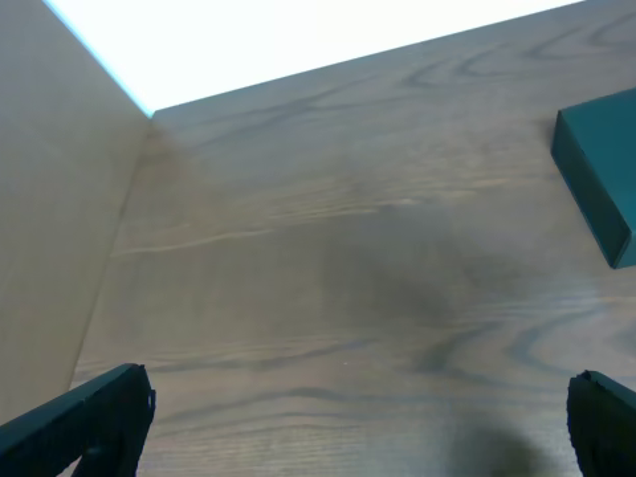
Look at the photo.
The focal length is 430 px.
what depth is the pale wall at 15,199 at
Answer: 60.0 centimeters.
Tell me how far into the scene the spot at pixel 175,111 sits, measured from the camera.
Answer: 89.1 centimeters.
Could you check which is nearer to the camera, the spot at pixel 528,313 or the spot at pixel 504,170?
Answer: The spot at pixel 528,313.
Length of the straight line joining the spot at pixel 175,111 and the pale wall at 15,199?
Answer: 37.2 centimeters.
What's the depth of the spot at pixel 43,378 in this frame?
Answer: 59.8 centimeters.
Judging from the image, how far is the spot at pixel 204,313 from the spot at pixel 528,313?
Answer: 42.0 centimeters.
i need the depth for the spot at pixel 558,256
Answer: 47.6 centimeters.
